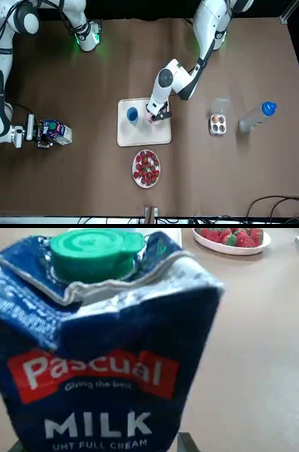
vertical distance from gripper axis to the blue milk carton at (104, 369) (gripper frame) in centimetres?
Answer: up by 5.7 cm
